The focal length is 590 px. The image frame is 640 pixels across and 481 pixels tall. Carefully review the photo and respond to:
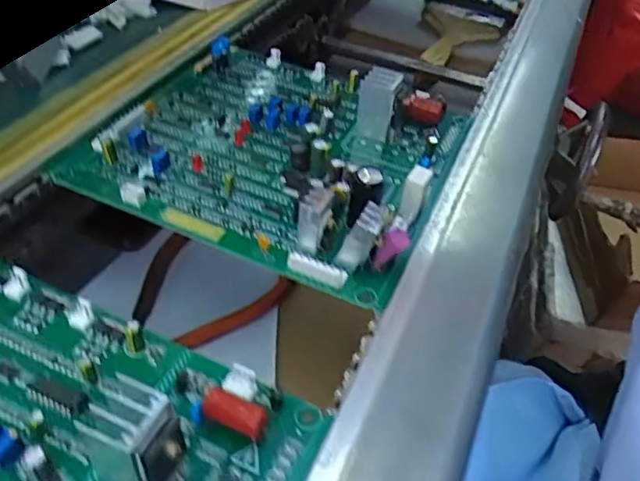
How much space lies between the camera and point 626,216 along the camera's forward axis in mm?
511

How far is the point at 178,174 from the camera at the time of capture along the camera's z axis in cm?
31.3

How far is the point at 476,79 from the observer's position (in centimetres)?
57.1

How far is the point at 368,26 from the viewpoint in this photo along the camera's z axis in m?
0.75

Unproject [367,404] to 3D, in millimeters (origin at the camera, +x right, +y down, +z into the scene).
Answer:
(17, 59, 215)

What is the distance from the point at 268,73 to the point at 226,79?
3.1 cm

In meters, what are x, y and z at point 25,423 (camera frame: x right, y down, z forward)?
(-0.104, 0.064, 0.208)

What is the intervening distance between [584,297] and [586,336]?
4.1 cm

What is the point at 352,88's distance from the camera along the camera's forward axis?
15.30 inches

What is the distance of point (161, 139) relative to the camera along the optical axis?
33.2 cm

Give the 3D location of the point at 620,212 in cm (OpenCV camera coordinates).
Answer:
(26.0, -2.4, 50.9)

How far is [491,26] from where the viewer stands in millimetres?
709

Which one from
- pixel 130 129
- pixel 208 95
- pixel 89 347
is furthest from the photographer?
pixel 208 95

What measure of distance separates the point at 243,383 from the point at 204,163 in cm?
14.1

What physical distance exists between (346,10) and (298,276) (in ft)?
1.57

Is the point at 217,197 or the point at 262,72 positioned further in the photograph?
the point at 262,72

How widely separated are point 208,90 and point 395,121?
125 mm

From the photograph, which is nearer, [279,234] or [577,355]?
[279,234]

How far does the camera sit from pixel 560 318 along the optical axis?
617 millimetres

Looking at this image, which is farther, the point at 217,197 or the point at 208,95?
the point at 208,95

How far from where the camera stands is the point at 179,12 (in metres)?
0.45

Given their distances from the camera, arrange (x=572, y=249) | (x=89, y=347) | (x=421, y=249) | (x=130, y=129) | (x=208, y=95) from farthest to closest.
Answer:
(x=572, y=249), (x=208, y=95), (x=130, y=129), (x=421, y=249), (x=89, y=347)

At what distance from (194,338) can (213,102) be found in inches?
5.71
